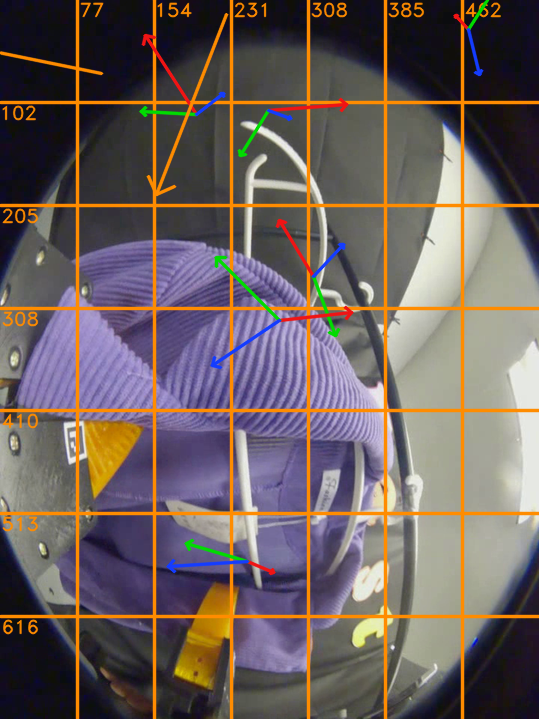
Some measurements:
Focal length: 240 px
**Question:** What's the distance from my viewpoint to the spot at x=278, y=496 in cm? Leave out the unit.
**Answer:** 17.3

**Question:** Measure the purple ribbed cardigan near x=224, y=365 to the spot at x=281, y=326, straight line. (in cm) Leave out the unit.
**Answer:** 3.1

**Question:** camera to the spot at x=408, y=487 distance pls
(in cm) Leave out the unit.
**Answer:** 18.3

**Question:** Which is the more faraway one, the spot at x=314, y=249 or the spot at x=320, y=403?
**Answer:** spot at x=314, y=249

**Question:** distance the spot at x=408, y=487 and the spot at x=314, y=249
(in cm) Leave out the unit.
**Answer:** 108.1

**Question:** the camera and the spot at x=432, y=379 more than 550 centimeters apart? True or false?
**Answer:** False.

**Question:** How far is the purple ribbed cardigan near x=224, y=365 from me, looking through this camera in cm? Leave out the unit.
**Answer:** 8.4

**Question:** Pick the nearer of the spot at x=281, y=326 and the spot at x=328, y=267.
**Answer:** spot at x=281, y=326

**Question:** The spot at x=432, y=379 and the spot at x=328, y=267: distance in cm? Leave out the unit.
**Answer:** 253.8

